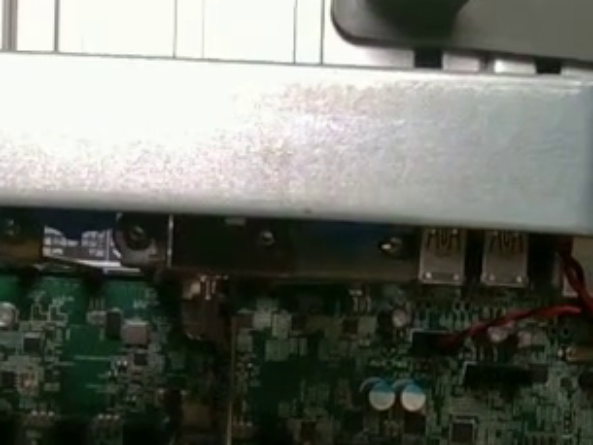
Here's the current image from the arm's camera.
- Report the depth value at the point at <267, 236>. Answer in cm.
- roughly 12.4 centimeters
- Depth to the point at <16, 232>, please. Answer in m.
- roughly 0.119 meters
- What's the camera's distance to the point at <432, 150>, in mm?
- roughly 87 millimeters
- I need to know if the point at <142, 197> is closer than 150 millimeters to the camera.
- yes
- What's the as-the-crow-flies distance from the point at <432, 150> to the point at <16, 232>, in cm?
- roughly 6.8 centimeters
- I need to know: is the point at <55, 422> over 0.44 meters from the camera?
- no
